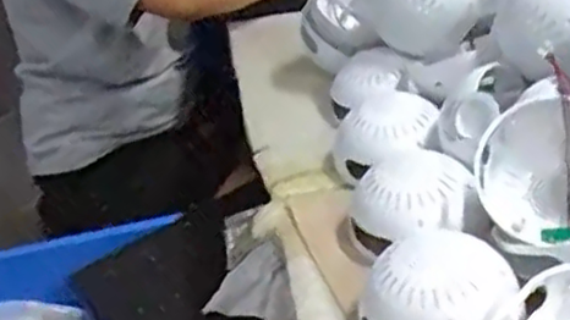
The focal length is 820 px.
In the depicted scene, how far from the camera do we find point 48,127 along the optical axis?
114.4 centimetres

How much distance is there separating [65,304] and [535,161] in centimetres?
69.4

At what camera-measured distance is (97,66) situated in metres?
1.13

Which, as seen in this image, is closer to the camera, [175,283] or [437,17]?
[437,17]

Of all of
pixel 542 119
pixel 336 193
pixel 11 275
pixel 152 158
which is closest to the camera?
pixel 542 119

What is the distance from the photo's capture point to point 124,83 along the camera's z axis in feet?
3.85

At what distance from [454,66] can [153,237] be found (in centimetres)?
51.8

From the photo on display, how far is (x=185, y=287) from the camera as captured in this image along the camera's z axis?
1.11 m

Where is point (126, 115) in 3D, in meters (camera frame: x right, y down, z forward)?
(-0.231, -0.065, 1.194)

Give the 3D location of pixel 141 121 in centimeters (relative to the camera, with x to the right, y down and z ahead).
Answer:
(-21.1, -5.7, 120.2)

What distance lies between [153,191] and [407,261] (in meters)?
0.77

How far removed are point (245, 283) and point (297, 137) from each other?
205 mm

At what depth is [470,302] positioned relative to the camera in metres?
0.52

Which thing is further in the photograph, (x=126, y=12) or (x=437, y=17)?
(x=126, y=12)

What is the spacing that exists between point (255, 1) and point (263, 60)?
0.289ft

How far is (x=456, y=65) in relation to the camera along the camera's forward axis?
0.74m

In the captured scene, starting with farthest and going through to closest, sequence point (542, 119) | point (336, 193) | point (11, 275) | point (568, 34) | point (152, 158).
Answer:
point (152, 158), point (11, 275), point (336, 193), point (568, 34), point (542, 119)

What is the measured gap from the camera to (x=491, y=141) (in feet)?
2.00

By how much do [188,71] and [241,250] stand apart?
0.50 m

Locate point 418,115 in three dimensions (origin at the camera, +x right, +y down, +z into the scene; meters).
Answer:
(0.119, -0.040, 0.724)

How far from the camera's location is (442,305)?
1.725 feet

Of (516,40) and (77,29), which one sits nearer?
(516,40)

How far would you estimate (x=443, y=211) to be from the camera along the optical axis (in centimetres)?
61.4
